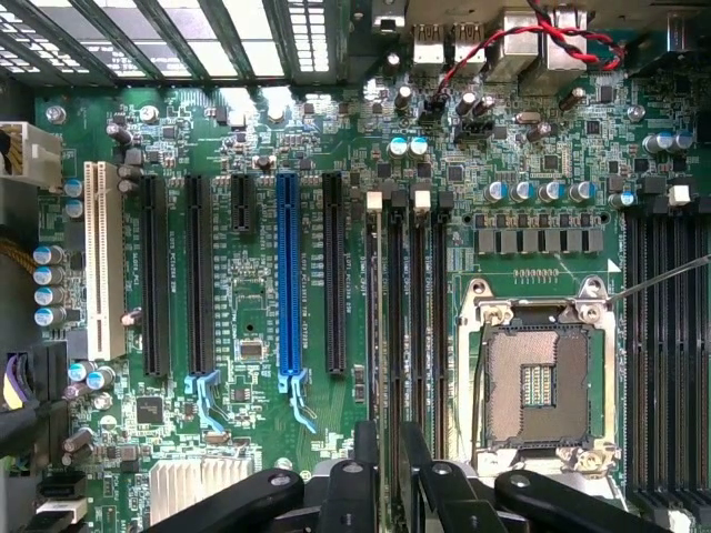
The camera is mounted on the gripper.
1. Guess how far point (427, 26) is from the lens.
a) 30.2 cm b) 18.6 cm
b) 18.6 cm
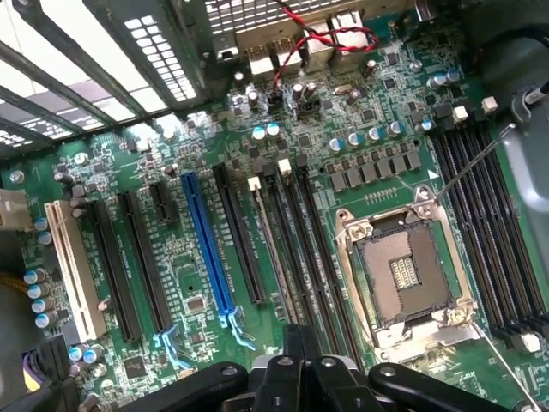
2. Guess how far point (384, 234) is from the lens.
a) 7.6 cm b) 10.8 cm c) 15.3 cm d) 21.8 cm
d) 21.8 cm
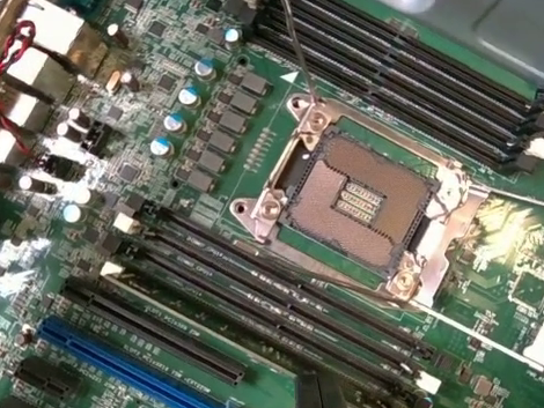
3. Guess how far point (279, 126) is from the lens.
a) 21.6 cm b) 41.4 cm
a) 21.6 cm
